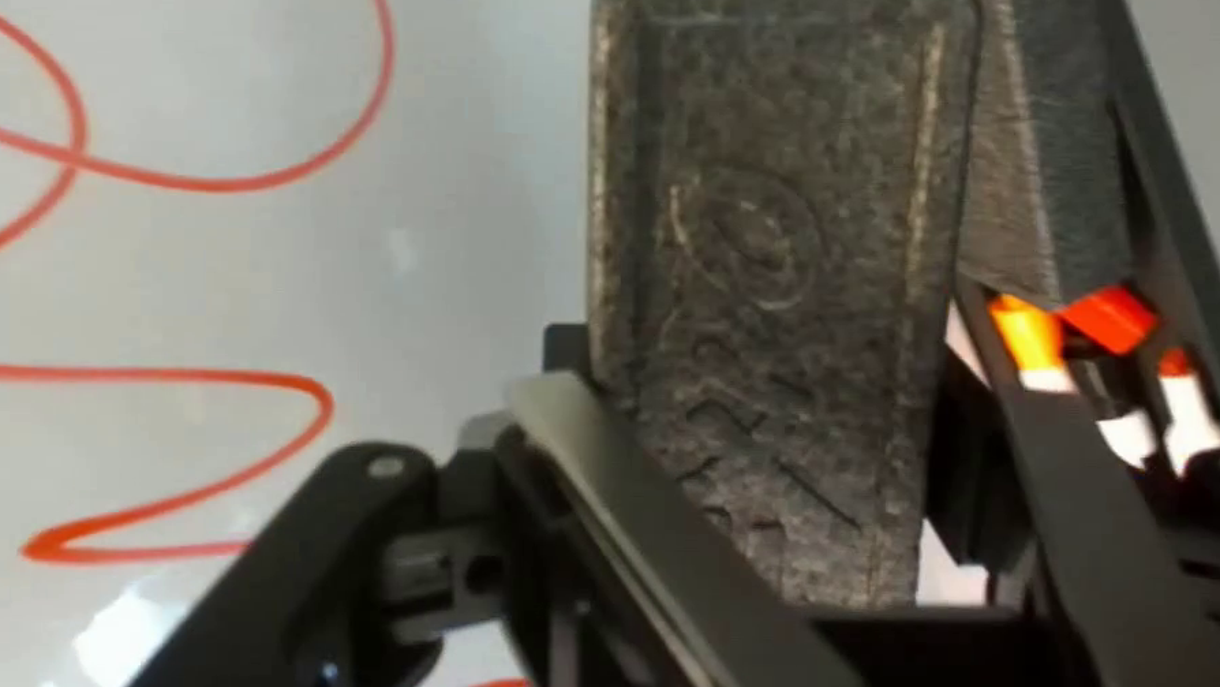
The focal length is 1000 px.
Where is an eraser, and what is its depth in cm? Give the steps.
Position in the image: (774, 226)
Edge pixels: (588, 282), (947, 289)
Apparent span = √((947 - 588)² + (289 - 282)²) = 359 px
Actual span ≈ 4.9 cm
Depth = focal length · actual span / apparent span = 1000 · 4.9 / 359 = 13.6 cm
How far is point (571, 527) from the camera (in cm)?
10.2
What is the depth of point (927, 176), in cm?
13.4
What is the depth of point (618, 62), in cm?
13.2
